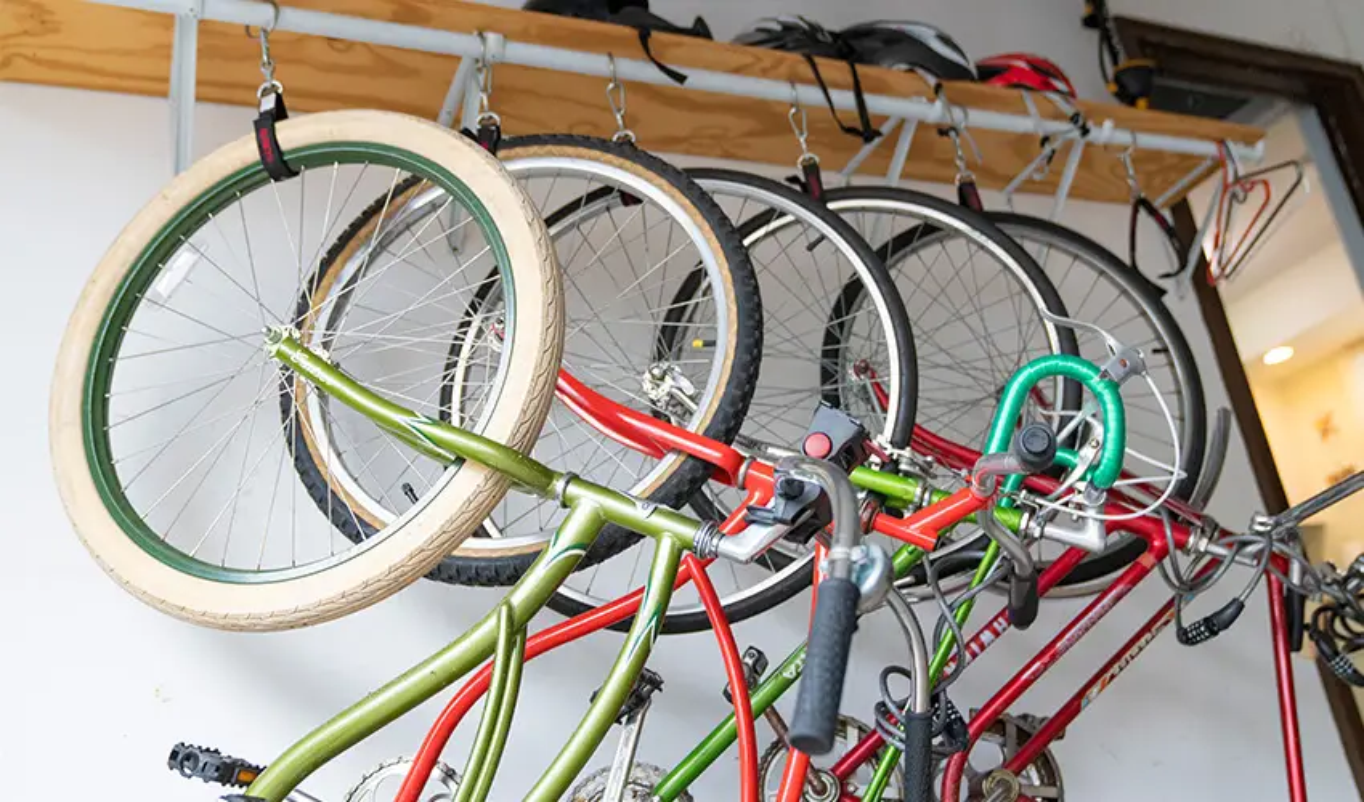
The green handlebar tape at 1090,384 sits 66 inches from the camera.
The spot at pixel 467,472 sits 66 inches from the camera.
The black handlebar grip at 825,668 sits 51 inches from the camera.
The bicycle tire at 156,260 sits 75 inches from the camera.
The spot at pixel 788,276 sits 102 inches from the camera.
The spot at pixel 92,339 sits 73 inches from the camera.
